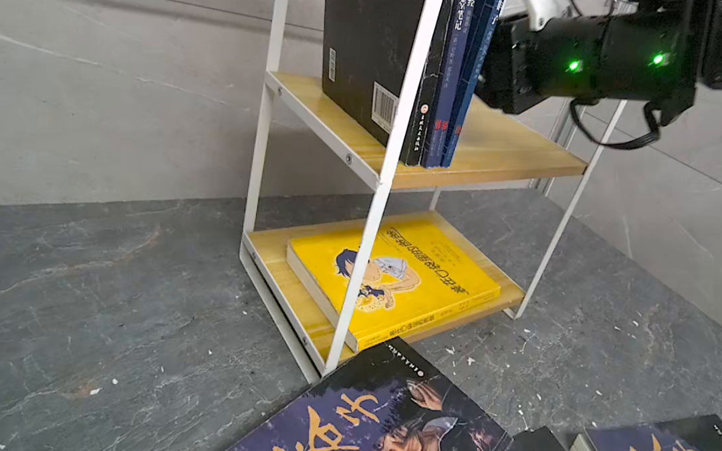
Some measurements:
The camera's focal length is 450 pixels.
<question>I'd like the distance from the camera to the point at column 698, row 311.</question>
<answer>0.695 m or so.</answer>
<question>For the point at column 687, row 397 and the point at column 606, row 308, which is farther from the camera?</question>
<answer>That would be the point at column 606, row 308.</answer>
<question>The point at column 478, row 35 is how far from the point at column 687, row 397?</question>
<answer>0.505 m</answer>
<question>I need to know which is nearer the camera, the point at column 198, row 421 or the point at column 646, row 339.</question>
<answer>The point at column 198, row 421 is nearer the lens.</answer>
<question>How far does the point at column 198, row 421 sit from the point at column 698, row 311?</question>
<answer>Best guess: 0.775 m.</answer>
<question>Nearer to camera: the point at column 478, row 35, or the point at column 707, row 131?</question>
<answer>Closer: the point at column 478, row 35</answer>
